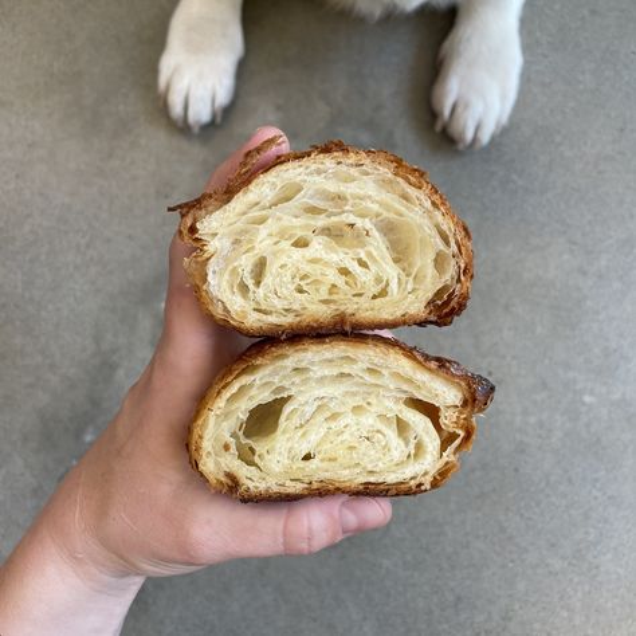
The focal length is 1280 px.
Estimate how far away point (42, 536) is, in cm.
48.5
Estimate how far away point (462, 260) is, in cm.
37.3
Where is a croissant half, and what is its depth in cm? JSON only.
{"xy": [336, 420], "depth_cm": 39.0}
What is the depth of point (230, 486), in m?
0.395
